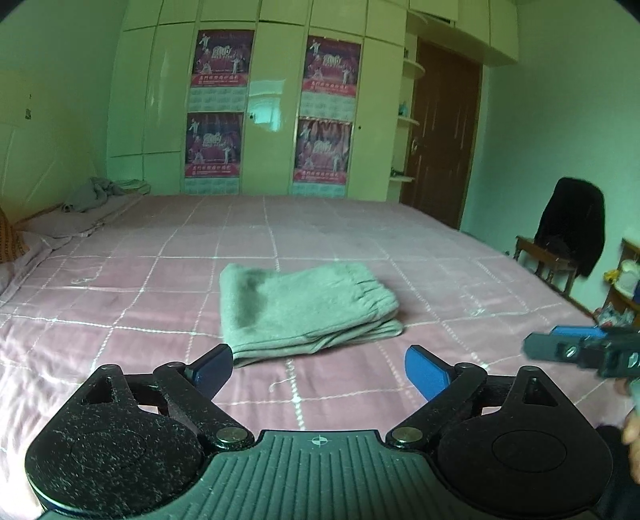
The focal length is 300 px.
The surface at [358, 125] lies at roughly 2.11 meters from the camera.
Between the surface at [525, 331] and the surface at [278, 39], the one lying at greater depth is the surface at [278, 39].
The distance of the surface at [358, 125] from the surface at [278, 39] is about 0.95 meters.
